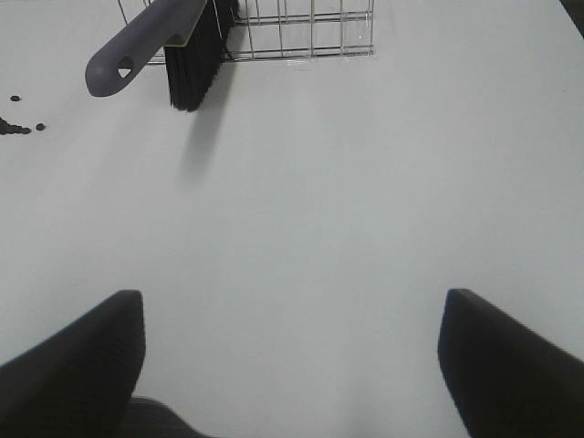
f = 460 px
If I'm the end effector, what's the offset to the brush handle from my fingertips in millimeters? Approximately 106 millimeters left, 76 millimeters up and 351 millimeters forward.
